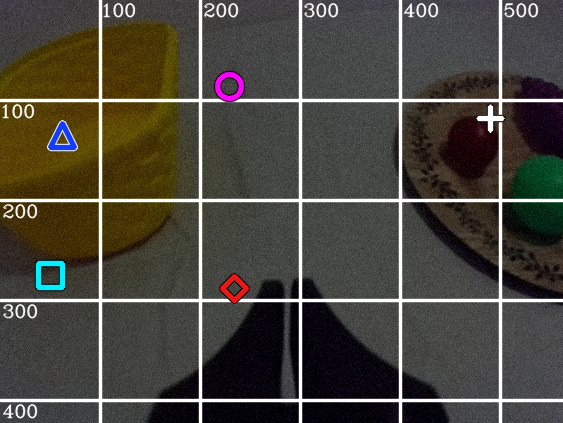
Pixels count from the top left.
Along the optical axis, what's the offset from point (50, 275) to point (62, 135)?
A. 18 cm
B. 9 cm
B.
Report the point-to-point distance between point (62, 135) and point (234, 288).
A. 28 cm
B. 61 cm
A.
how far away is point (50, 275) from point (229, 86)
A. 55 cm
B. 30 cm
B.
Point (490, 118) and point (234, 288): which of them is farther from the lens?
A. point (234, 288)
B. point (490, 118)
B.
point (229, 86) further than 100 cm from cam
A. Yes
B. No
B.
